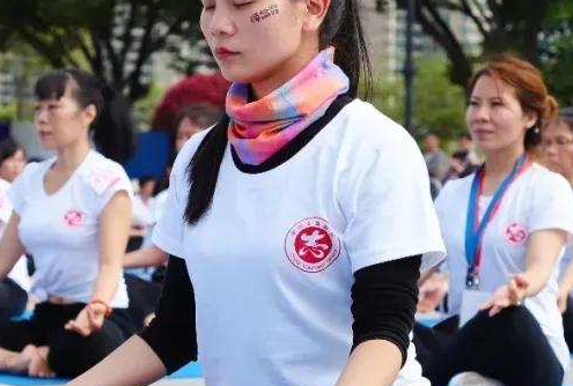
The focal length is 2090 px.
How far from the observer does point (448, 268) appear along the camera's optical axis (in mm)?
9092

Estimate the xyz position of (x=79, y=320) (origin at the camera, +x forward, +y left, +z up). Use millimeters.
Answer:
(8084, 802, -495)

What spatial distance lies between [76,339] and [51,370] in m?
0.28

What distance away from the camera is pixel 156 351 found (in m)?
4.56

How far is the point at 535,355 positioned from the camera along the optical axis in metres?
8.47

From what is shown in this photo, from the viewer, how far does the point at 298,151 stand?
4.30 metres

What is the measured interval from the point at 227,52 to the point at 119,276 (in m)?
5.34

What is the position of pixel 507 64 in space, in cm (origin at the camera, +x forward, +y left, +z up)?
(819, -86, 50)

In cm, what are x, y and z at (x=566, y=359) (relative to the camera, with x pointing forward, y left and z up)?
(885, -118, -71)

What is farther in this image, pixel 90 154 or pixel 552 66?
pixel 552 66

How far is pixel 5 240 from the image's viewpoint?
9.60m

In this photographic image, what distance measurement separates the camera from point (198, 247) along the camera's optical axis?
4360 millimetres

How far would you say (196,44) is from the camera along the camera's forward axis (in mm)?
38943

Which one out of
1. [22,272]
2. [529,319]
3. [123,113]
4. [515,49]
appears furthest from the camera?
[515,49]

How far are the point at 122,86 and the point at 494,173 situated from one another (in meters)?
30.4

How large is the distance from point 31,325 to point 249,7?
20.5 ft

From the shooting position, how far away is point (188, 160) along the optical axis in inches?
178

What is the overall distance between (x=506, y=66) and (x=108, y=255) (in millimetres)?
2176

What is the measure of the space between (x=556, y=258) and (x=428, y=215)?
164 inches

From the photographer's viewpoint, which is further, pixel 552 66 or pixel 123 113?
pixel 552 66

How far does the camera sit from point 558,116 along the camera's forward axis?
10.6 meters

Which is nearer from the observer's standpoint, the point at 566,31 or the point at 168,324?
the point at 168,324

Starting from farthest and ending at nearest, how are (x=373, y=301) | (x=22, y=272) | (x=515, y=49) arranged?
(x=515, y=49), (x=22, y=272), (x=373, y=301)
